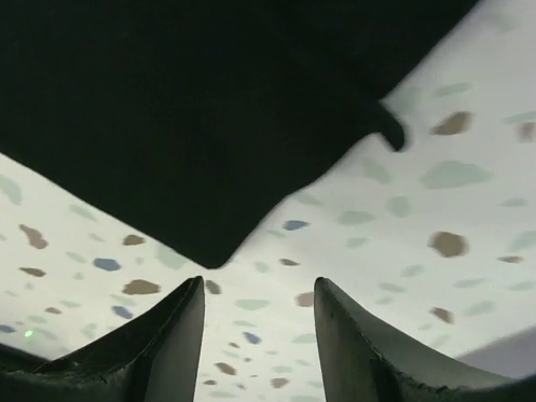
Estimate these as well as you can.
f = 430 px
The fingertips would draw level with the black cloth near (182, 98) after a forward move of 55 millimeters.
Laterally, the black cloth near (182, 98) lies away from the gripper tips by 27 millimeters to the left.
